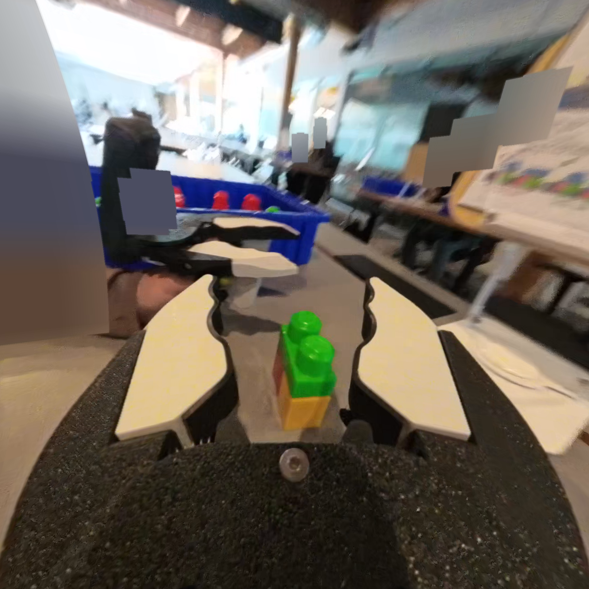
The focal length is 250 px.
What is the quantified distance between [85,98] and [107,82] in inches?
18.79

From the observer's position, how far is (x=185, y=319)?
92 millimetres

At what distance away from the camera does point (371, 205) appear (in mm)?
2088

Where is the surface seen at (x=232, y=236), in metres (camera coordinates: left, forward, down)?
(0.065, 0.260, -0.061)

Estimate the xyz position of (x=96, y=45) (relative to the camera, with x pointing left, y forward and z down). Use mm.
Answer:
(3349, 4179, -4216)

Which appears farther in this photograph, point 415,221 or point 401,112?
point 401,112

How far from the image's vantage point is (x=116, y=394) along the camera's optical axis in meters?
0.066

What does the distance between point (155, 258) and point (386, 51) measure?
19.651 feet

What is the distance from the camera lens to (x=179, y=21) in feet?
14.927

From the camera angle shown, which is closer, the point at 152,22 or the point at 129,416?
the point at 129,416

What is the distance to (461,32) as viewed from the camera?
3.242m

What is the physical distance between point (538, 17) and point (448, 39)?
105.3cm

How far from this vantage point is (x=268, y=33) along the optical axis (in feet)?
13.882

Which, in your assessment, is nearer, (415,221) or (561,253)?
(561,253)

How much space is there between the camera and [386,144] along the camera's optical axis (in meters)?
4.503

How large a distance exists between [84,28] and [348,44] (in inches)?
180.42

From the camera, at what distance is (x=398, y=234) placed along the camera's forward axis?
14.227 feet
